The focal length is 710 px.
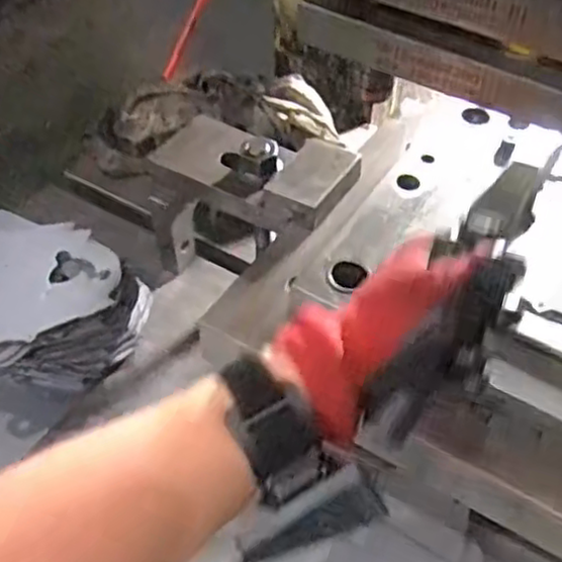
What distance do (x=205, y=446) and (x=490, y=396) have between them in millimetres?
216

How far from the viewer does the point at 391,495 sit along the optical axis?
0.56 metres

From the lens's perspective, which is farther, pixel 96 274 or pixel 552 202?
pixel 96 274

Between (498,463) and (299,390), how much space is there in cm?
20.2

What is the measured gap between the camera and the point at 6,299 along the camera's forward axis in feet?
1.95

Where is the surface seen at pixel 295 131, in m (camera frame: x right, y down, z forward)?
(0.017, -0.167, 0.800)

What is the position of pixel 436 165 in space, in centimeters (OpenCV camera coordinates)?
(12.7, -9.5, 57.7)

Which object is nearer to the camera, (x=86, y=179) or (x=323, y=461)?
(x=323, y=461)

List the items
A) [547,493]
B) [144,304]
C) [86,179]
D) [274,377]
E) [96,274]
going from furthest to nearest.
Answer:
[86,179] → [144,304] → [96,274] → [547,493] → [274,377]

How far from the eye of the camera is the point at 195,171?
0.65 meters

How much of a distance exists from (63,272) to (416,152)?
12.54 inches

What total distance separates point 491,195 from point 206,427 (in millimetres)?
191

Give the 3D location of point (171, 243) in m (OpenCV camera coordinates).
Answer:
(-0.113, -0.039, 0.735)

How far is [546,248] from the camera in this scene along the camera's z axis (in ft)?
1.66

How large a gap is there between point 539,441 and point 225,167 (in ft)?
1.24

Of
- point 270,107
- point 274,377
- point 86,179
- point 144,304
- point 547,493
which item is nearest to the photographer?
point 274,377

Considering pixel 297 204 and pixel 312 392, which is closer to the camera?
pixel 312 392

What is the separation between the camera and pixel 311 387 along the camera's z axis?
328 mm

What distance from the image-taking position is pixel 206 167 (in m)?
0.66

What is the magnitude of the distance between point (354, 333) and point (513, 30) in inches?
5.77

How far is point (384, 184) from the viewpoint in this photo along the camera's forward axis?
55.8 cm

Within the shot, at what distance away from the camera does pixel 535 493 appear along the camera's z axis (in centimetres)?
44.6

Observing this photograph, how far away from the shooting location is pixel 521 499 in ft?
1.49
